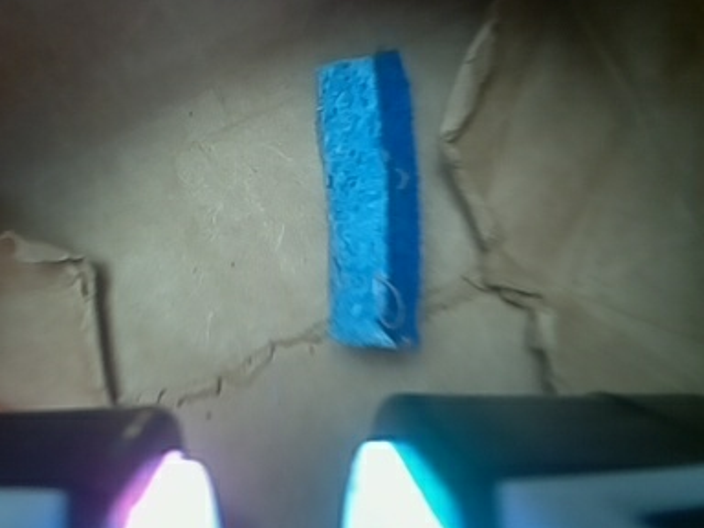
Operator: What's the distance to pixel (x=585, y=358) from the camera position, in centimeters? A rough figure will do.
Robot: 16 cm.
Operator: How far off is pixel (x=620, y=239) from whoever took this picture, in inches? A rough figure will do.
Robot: 6 in.
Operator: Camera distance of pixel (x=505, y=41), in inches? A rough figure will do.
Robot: 6 in.
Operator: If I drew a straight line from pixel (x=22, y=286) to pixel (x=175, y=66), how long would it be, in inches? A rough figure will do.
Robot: 3 in.
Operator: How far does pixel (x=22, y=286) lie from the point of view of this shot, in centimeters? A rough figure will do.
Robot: 15 cm.
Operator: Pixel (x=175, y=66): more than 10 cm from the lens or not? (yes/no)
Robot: Yes.
